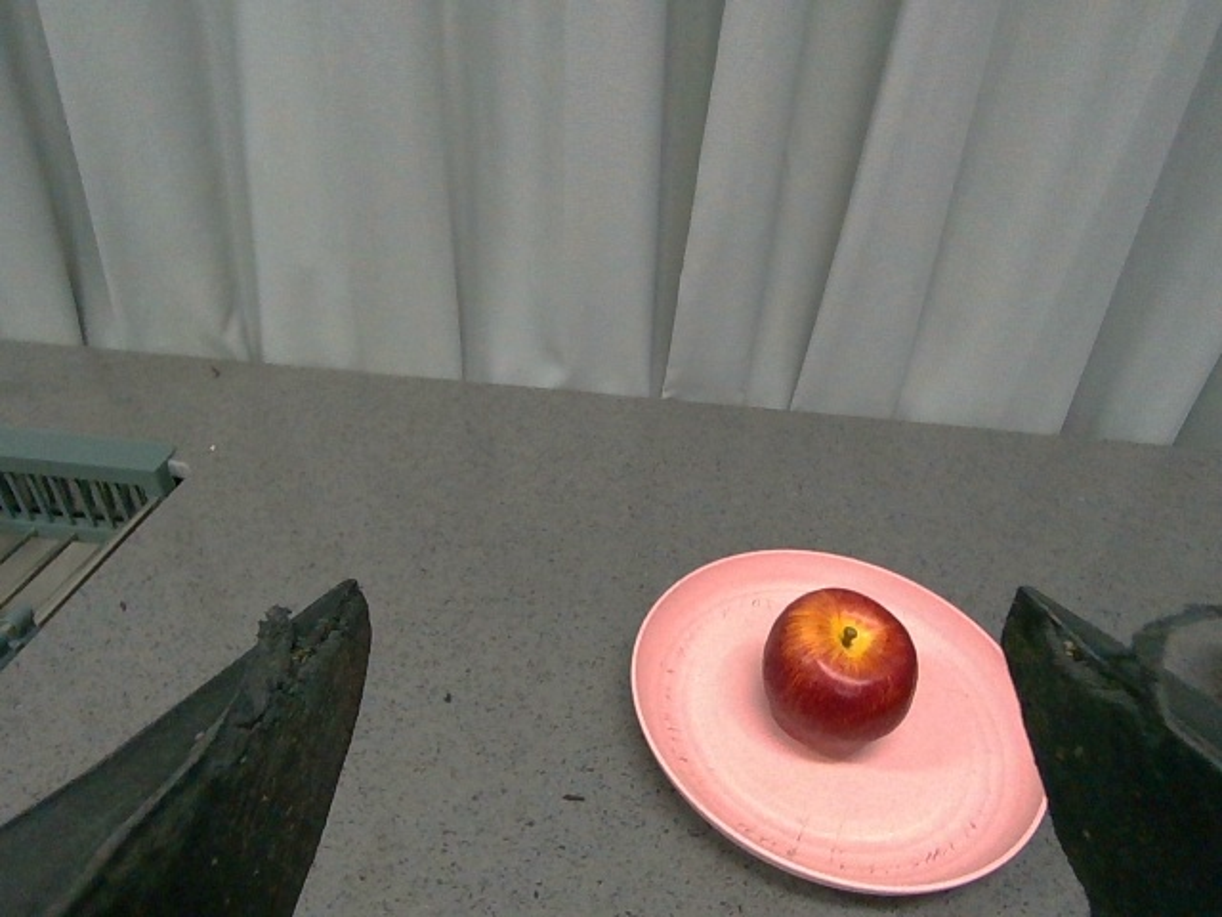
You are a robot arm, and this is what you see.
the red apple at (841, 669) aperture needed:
3.2 inches
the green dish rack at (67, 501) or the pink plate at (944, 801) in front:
the pink plate
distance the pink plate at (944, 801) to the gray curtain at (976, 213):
19.3 inches
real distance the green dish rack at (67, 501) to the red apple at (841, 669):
24.9 inches
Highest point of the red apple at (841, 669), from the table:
3.1 inches
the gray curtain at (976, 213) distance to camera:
25.6 inches
